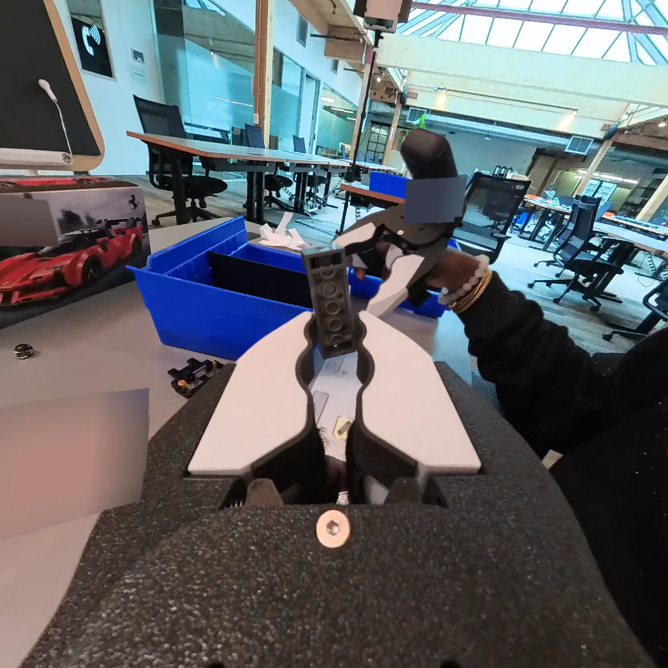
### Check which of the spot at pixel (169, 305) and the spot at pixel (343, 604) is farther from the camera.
the spot at pixel (169, 305)

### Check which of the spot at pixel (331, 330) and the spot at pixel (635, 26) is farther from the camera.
the spot at pixel (635, 26)

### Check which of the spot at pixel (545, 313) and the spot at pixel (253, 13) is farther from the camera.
the spot at pixel (253, 13)

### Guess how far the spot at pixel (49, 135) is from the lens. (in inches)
about 15.1 inches

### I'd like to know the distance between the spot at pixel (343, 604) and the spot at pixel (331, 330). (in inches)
about 3.6 inches

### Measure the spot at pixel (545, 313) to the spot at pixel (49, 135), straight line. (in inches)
about 130.0 inches

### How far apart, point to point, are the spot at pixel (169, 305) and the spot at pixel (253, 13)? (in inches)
about 251.9 inches

